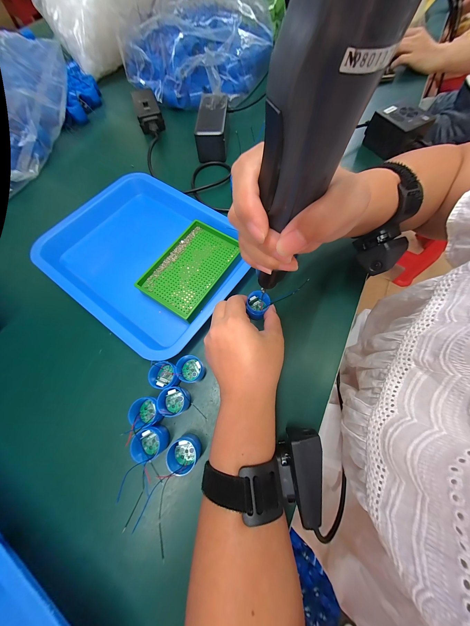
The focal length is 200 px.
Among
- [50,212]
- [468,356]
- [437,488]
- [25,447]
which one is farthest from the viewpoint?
[50,212]

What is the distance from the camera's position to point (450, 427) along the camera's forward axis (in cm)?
14.9

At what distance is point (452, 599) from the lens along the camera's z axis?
10.6 cm

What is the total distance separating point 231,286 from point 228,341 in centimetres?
9.3

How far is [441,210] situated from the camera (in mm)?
225

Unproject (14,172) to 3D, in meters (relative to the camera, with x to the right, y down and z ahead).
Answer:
(-0.408, -0.261, 0.370)

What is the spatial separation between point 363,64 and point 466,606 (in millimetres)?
245

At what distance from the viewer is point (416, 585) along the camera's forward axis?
117mm

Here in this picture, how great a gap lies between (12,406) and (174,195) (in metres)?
0.372

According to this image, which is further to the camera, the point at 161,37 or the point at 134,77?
the point at 134,77

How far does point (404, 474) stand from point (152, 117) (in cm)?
65.7

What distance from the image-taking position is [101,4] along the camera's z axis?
1.452ft

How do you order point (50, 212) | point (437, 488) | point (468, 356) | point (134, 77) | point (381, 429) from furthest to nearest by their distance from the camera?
point (134, 77), point (50, 212), point (381, 429), point (468, 356), point (437, 488)

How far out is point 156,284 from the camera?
0.275 metres

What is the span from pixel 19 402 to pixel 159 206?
0.355 m

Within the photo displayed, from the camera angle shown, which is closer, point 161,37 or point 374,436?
point 374,436

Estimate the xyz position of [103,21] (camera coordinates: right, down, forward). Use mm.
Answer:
(-299, -666, 455)

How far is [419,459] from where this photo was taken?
0.143m

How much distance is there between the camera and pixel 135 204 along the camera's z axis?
354 mm

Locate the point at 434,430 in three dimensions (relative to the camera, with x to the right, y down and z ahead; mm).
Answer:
(152, 89, 152)

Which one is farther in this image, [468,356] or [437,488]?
[468,356]

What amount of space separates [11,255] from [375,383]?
576 millimetres

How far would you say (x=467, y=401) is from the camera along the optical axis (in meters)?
0.151
